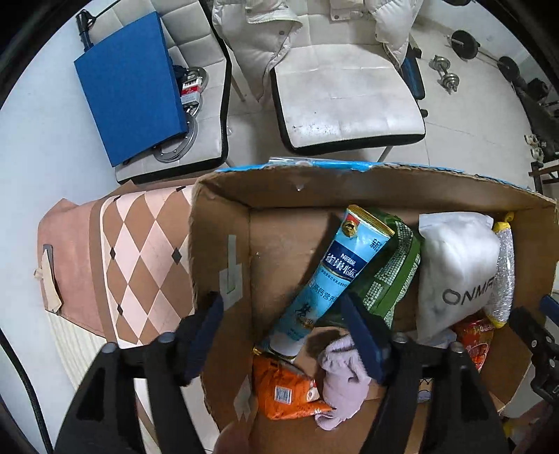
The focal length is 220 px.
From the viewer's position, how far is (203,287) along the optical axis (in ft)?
0.353

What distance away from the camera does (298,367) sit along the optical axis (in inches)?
7.71

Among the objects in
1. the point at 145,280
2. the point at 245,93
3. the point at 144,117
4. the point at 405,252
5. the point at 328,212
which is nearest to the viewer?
the point at 405,252

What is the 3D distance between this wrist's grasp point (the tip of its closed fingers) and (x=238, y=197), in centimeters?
6.7

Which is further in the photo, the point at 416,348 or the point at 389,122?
the point at 389,122

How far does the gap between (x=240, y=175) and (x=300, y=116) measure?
1.559ft

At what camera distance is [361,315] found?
3.47 inches

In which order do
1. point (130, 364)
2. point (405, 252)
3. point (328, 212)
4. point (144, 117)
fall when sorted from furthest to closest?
point (144, 117), point (328, 212), point (405, 252), point (130, 364)

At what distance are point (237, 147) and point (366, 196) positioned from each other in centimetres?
90.6

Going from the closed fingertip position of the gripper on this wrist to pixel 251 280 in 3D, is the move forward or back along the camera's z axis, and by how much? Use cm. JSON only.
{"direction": "forward", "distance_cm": 6.4}

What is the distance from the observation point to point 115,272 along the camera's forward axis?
223 mm

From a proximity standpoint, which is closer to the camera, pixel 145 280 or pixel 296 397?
pixel 296 397

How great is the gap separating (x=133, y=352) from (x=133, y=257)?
0.200 metres

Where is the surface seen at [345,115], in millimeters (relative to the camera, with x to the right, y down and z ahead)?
(163, -313, 469)

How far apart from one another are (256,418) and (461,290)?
0.238 meters

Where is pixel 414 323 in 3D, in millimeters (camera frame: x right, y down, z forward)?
(142, 93, 184)

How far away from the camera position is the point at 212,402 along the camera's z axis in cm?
10.4

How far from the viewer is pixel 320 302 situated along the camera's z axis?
160 millimetres

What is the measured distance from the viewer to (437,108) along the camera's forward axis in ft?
2.592

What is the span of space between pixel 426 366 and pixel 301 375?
0.129 meters

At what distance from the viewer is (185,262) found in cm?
21.2

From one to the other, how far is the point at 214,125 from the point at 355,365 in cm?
58.8

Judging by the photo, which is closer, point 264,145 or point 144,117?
point 144,117

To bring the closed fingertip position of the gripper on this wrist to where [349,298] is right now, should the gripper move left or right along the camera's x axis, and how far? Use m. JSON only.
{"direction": "right", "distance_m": 0.034}

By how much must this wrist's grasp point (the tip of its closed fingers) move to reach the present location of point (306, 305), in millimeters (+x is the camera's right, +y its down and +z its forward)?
(20, 20, 37)

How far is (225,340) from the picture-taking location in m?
0.133

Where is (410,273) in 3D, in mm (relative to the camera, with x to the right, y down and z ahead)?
(99, 28, 143)
